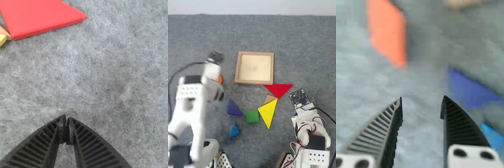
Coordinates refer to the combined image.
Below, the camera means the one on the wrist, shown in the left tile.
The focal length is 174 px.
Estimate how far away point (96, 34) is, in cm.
16.6
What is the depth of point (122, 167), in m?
0.082
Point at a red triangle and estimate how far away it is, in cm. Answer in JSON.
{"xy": [39, 15], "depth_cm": 14.4}
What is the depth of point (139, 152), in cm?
16.2
